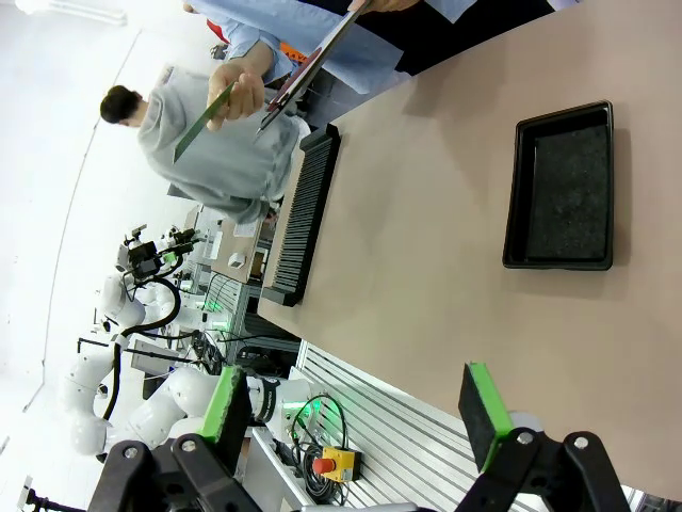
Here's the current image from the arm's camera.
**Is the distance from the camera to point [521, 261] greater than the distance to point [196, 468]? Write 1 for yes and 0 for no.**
1

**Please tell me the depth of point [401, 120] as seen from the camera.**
about 73.9 cm

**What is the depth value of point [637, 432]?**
about 25.2 cm

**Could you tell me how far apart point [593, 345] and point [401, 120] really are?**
about 57.5 cm

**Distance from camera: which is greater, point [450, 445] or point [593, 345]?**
point [450, 445]

